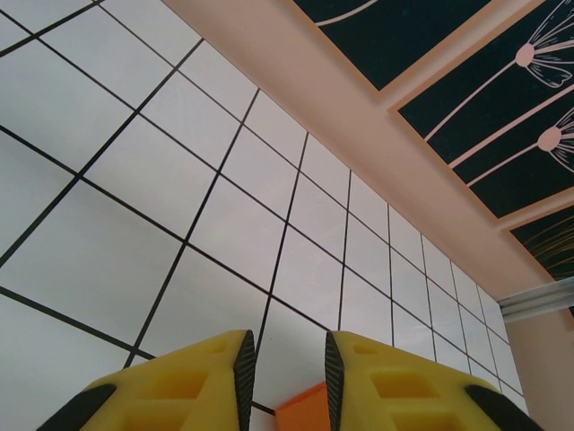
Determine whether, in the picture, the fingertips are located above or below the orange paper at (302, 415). above
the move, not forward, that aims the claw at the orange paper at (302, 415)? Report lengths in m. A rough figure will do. right: 0.01 metres, down: 0.22 metres
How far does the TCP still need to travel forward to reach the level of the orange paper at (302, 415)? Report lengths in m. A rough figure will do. 0.13 metres
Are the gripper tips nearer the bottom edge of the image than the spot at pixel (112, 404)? no
